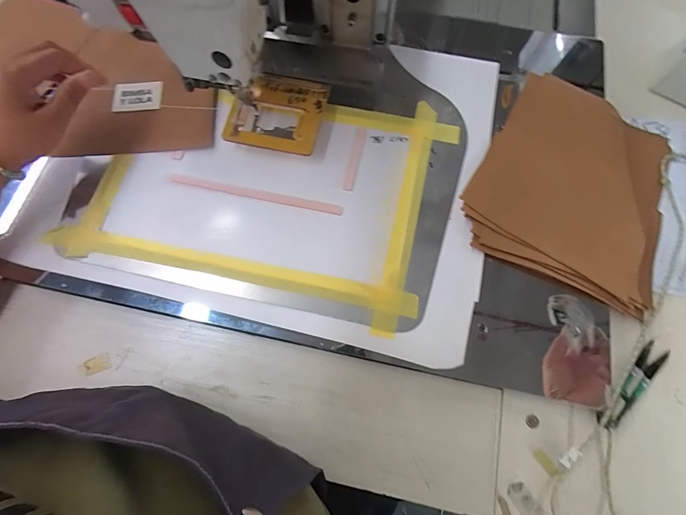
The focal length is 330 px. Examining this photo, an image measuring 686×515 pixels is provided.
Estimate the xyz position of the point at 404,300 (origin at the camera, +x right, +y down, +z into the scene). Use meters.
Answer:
(0.062, 0.043, 0.330)

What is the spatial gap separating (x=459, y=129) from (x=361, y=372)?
0.984 feet

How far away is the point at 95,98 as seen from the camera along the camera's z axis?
0.411 m

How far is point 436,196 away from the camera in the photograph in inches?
14.54

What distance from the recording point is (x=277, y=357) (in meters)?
0.338

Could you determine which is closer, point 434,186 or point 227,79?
point 227,79

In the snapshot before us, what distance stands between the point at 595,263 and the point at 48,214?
632 mm

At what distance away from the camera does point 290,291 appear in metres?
0.336

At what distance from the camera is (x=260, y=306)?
336mm

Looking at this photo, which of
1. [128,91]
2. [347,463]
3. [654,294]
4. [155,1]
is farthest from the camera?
[128,91]

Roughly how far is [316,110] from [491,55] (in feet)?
0.788

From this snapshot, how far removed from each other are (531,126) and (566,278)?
0.188 m

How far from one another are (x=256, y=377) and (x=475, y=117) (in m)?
0.387

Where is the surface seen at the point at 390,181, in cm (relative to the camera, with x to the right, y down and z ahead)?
(5.4, -8.6, 36.9)

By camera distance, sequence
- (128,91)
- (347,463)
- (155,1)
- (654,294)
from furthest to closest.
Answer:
(128,91) → (654,294) → (347,463) → (155,1)

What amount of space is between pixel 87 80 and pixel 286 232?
0.247m

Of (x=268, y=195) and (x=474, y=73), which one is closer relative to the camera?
(x=268, y=195)

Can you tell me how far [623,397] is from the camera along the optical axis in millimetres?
319

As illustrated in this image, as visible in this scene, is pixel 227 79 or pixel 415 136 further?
pixel 415 136

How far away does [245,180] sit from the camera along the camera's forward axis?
373 mm

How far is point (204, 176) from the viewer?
0.376 metres

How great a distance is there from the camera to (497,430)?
0.315 metres

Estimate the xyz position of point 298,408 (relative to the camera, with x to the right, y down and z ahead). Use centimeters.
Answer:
(-4.4, 14.9, 32.4)
